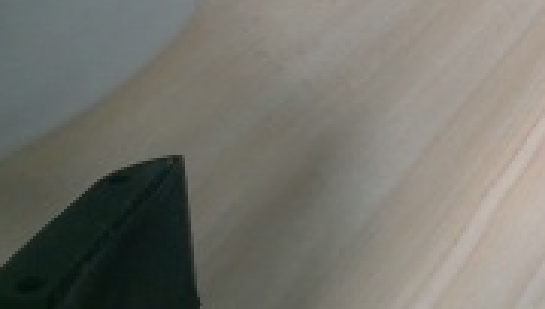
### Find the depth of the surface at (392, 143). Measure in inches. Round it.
7 in.

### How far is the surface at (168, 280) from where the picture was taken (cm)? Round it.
9 cm.

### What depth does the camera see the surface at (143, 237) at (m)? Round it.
0.09 m.

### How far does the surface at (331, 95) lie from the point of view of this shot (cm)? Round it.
19 cm.

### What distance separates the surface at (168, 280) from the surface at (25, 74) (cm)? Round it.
7 cm.

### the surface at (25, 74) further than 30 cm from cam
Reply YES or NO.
NO.

